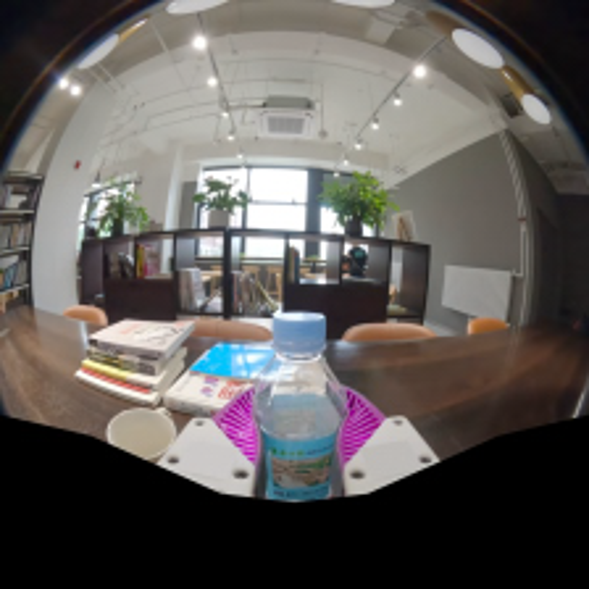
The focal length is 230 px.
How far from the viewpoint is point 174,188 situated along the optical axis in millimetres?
5073

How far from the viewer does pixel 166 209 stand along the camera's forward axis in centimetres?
490.1

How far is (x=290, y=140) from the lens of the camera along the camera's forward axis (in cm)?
507.3

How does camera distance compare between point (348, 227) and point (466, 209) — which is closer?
point (348, 227)

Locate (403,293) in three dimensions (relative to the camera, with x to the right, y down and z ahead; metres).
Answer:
(1.023, -0.006, 2.006)

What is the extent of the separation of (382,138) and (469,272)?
3.606 m

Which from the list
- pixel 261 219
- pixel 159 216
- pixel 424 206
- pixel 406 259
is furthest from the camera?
pixel 261 219

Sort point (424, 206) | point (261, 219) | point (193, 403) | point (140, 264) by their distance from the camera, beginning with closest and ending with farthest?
point (193, 403), point (140, 264), point (424, 206), point (261, 219)

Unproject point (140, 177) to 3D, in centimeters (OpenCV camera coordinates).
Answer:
(-432.6, -325.6, 467.9)

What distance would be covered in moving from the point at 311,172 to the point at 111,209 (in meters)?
5.639

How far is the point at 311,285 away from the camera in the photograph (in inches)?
59.18

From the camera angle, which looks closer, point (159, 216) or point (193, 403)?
point (193, 403)

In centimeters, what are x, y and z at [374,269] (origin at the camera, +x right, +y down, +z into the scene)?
(66.9, -20.5, 185.4)

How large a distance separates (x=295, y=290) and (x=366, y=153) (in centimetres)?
550.9

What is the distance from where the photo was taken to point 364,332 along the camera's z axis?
0.764 meters

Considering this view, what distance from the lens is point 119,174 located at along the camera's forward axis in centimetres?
456.5

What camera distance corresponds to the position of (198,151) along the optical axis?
5.008m

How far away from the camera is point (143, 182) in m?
4.716

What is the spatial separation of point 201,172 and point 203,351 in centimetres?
659.6

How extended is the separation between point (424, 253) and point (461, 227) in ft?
7.141

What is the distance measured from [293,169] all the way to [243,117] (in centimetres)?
245.7

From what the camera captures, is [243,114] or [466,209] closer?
[466,209]

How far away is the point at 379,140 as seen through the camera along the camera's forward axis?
4.271 meters
